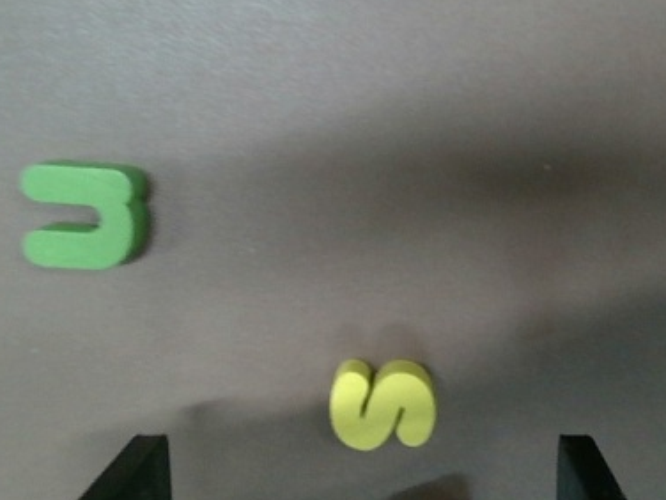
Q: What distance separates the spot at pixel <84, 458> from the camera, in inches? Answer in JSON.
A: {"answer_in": 7.0}
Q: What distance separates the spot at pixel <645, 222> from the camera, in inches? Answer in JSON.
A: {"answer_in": 6.0}
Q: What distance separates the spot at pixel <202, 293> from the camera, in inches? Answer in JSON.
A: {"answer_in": 6.5}
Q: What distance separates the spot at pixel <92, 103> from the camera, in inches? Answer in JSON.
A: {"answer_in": 6.1}
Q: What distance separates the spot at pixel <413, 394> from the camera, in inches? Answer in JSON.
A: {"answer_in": 6.4}
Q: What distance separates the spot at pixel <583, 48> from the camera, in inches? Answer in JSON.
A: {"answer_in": 5.7}
